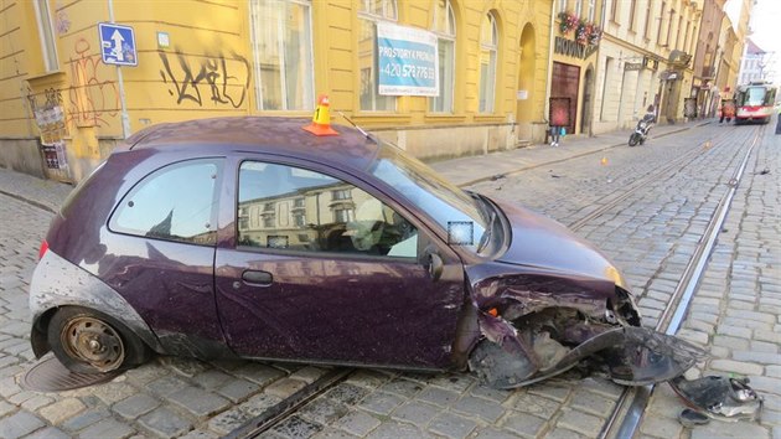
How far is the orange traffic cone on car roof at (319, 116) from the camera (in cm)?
297.5
